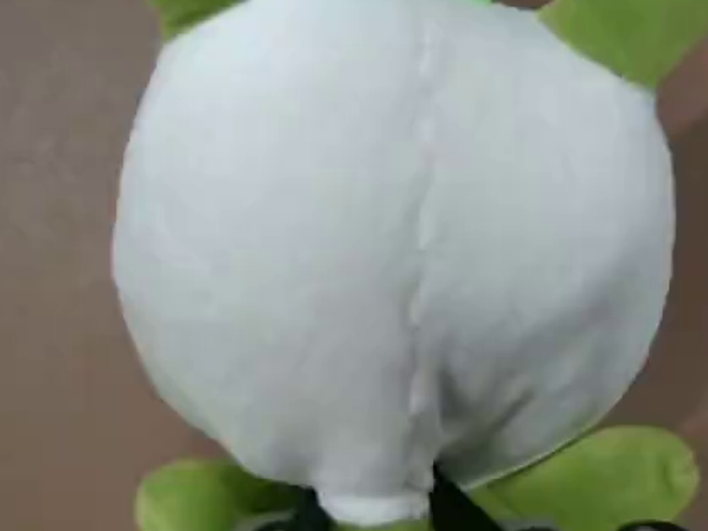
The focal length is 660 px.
### is the spot at (x=332, y=275) more distant from the lens than the spot at (x=51, y=37)
no

### How far is it from the spot at (x=375, y=96) over to the spot at (x=96, y=228)?
approx. 5.8 in

### What is the depth value of the spot at (x=375, y=96)?
approx. 4.2 in

### Who's closer to the camera, the spot at (x=520, y=272) or the spot at (x=611, y=454)?
the spot at (x=520, y=272)

### How far would I have to move to get from the spot at (x=611, y=454) to the spot at (x=584, y=16) in a straight line?
approx. 3.7 in

### Which object, the spot at (x=96, y=228) or the spot at (x=584, y=16), has more distance to the camera?
the spot at (x=96, y=228)

